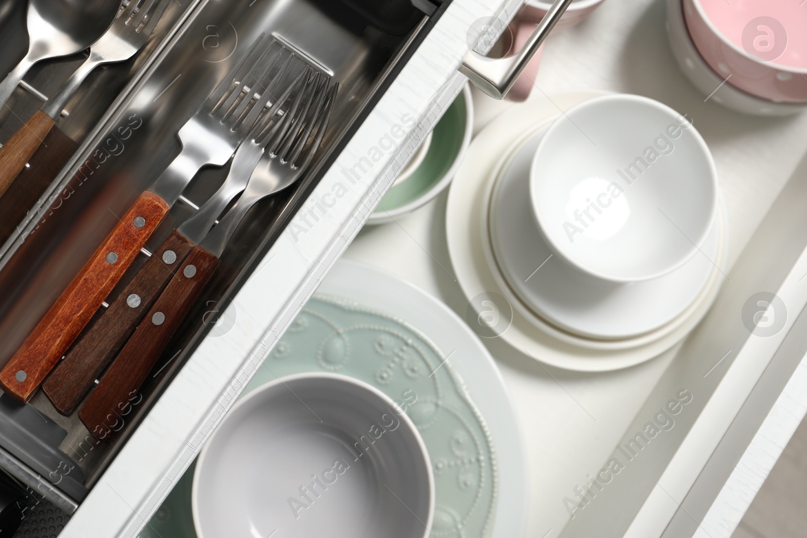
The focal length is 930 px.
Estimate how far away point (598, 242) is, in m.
0.55
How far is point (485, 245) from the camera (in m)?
0.54
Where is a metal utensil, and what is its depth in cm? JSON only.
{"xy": [146, 218], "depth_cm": 43.1}
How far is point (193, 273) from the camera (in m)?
0.43
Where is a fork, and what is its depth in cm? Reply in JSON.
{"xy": [35, 131], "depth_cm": 42.9}
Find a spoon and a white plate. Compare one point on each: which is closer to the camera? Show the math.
Spoon: pixel (52, 34), depth ≈ 45.8 cm
White plate: pixel (496, 291), depth ≈ 53.8 cm
Comparison: 45.8 < 53.8
Answer: spoon
